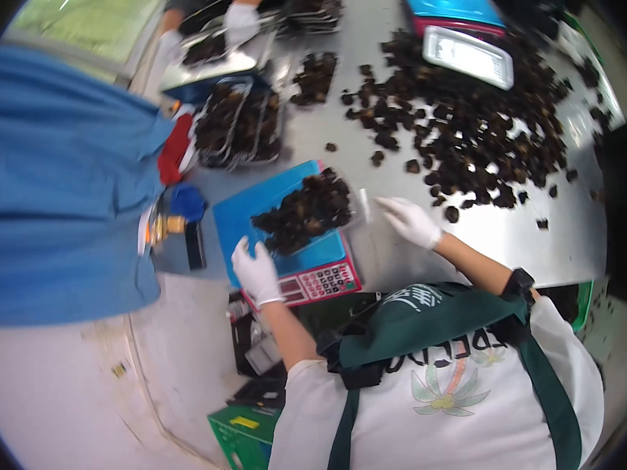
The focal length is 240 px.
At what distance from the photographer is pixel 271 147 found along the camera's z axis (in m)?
0.620

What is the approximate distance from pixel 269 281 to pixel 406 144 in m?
0.450

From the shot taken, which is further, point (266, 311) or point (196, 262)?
point (196, 262)

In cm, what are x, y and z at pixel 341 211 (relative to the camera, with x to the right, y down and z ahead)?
(5.5, -4.6, 46.4)

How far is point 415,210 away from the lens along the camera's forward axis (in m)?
0.411

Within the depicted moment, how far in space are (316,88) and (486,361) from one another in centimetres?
69.4

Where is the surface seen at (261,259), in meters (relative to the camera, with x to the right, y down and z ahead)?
(-0.096, 0.045, 0.439)

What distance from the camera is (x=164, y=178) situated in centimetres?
74.5

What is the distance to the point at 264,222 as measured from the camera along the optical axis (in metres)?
0.502

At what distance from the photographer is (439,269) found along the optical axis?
513 mm

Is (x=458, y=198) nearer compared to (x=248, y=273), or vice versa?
(x=248, y=273)

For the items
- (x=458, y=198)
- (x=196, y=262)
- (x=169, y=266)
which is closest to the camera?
(x=458, y=198)

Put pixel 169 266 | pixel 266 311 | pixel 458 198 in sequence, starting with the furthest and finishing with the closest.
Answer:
pixel 169 266
pixel 458 198
pixel 266 311

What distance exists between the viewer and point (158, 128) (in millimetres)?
707

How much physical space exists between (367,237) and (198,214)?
53.7 centimetres

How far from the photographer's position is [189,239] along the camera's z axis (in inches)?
29.29

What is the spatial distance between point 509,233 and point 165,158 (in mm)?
1100

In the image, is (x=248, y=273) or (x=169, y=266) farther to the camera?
(x=169, y=266)

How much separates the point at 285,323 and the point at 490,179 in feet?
1.815

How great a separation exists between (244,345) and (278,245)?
1.293 meters

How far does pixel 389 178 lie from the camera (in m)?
0.555

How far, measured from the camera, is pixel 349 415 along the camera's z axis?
0.182 meters

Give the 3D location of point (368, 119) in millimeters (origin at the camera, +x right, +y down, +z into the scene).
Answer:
(142, -297, 559)
